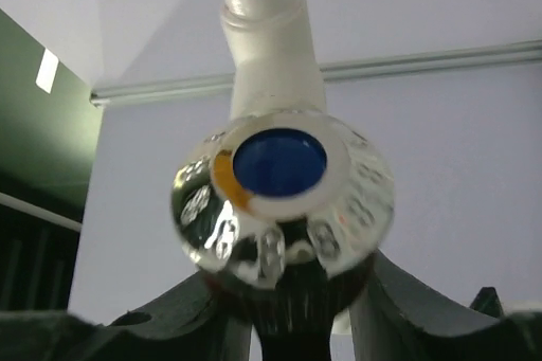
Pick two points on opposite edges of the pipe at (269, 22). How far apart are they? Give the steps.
Actual span ≈ 3.3 cm
Endpoints: (224, 28), (309, 17)
Span in pixels = sqrt((309 - 224)^2 + (28 - 17)^2) = 86 px
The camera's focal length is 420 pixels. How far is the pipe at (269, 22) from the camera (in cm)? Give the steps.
Distance from the camera = focal length * actual span / span in pixels = 420 * 3.3 / 86 = 16.1 cm
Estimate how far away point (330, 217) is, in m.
0.071
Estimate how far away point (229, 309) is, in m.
0.086
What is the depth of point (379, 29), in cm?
73.1
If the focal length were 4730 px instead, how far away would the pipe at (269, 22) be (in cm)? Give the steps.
Distance from the camera = focal length * actual span / span in pixels = 4730 * 3.3 / 86 = 181.5 cm
